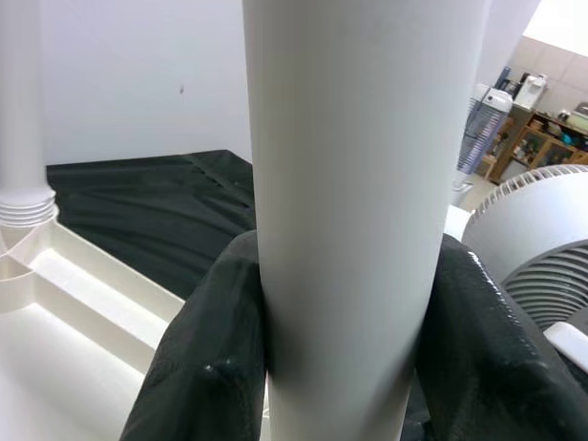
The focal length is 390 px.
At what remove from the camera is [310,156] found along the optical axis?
0.181ft

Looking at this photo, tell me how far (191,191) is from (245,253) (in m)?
0.507

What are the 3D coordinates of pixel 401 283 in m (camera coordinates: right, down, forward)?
(0.017, 0.010, 0.061)

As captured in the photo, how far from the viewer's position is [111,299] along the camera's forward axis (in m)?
0.325

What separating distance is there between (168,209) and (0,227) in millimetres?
219

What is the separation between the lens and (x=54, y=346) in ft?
0.948

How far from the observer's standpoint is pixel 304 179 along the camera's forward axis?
5.6 cm

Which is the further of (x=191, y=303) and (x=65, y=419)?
(x=65, y=419)

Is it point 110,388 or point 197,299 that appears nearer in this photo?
point 197,299

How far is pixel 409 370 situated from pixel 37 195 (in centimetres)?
31.3

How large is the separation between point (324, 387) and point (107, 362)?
11.01 inches

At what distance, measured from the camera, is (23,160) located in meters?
0.278

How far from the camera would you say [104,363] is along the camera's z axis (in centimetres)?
29.4

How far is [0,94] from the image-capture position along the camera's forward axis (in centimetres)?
26.2

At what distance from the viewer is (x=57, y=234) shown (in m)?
0.337

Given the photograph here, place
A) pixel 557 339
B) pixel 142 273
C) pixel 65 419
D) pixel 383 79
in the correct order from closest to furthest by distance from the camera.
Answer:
pixel 383 79 → pixel 557 339 → pixel 65 419 → pixel 142 273

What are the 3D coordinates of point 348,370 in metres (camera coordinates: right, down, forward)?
(0.010, 0.026, 0.067)
